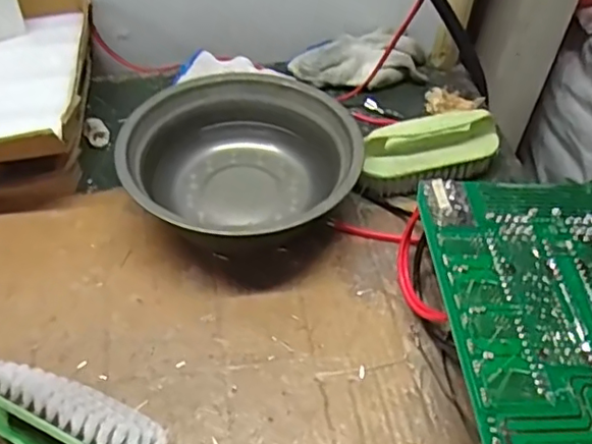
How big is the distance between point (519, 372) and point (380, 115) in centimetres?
31.2

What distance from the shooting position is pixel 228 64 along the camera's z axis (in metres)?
0.617

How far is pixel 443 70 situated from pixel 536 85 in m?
0.273

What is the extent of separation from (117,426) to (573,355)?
27.6cm

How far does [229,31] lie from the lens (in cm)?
73.5

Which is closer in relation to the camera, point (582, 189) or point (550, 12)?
point (582, 189)

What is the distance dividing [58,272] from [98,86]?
0.761 feet

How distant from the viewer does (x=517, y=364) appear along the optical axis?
376 millimetres

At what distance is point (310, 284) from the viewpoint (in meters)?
0.474

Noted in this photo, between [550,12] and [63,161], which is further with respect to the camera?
[550,12]

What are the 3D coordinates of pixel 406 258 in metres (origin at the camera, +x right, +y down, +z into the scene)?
(0.082, 0.027, 0.472)

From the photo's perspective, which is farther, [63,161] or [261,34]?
[261,34]

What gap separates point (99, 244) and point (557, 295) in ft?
1.107

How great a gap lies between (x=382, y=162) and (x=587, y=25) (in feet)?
1.689

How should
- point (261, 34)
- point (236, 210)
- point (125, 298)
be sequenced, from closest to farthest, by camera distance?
point (125, 298)
point (236, 210)
point (261, 34)

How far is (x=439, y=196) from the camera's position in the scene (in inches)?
17.52

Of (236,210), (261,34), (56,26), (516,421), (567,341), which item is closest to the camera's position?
(516,421)

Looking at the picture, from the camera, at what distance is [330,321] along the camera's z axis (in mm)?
452

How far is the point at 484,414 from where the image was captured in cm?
35.5

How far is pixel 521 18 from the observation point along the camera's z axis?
0.774 m

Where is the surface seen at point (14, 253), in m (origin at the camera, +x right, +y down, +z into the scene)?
(-0.224, 0.025, 0.484)

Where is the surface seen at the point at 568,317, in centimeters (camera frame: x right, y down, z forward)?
(17.2, 6.0, 40.3)

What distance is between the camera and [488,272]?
1.358 feet
